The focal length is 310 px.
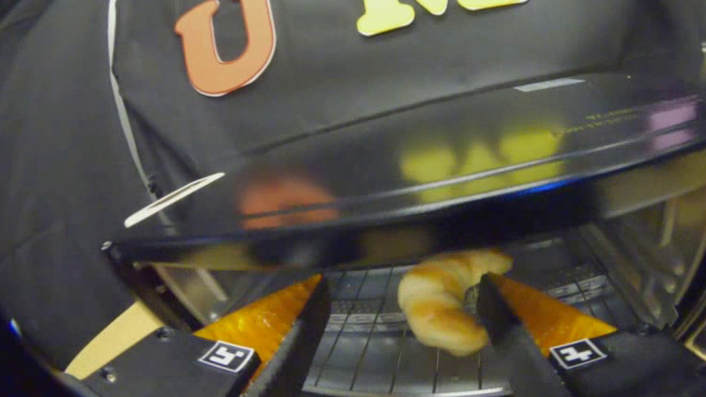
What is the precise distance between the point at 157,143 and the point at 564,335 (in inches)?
36.77

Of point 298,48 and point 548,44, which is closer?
point 548,44

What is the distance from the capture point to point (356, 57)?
51.0 centimetres

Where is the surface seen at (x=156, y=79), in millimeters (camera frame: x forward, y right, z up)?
(655, -578, 347)

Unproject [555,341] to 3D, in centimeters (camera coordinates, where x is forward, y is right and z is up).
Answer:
(7.6, 6.6, -6.0)

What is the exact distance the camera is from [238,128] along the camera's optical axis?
0.632 meters

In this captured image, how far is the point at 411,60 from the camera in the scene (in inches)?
19.35

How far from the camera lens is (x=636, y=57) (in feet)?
1.073

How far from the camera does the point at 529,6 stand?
1.249 ft

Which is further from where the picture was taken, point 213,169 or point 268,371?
point 213,169

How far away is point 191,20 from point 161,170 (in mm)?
474

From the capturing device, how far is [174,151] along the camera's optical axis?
2.328 ft

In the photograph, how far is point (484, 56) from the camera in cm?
45.1

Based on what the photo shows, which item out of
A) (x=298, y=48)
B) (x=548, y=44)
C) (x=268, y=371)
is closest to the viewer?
(x=268, y=371)

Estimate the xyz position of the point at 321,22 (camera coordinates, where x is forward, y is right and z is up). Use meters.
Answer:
(0.501, -0.077, 0.386)

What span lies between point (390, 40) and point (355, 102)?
15.2 cm

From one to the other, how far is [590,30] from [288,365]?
0.681 m

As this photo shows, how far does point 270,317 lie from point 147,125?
2.865 feet

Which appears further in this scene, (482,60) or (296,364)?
(482,60)

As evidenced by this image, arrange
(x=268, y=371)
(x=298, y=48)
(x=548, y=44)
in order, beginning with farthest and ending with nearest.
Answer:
(x=298, y=48), (x=548, y=44), (x=268, y=371)

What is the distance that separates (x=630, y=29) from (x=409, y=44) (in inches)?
18.85

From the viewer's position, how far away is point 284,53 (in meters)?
0.546

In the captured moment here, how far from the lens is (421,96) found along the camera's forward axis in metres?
0.512
